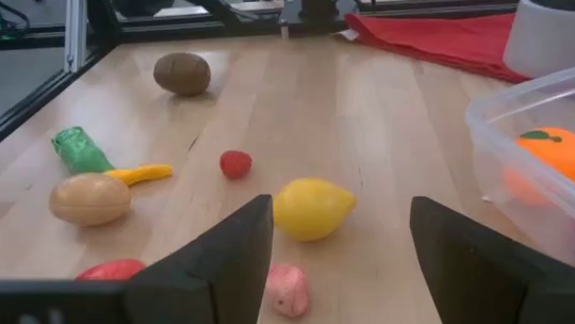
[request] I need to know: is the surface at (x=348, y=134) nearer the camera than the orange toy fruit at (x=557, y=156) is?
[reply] No.
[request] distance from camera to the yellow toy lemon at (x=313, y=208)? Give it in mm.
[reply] 225 millimeters.
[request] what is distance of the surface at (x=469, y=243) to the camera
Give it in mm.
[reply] 72 millimeters.
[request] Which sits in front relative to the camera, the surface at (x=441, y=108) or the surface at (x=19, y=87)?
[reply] The surface at (x=441, y=108).
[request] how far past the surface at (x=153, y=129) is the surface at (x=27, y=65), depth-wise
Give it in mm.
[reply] 198 millimeters.
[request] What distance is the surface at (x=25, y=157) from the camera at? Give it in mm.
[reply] 373 millimeters.
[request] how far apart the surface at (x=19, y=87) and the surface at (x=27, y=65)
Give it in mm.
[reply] 89 millimeters.
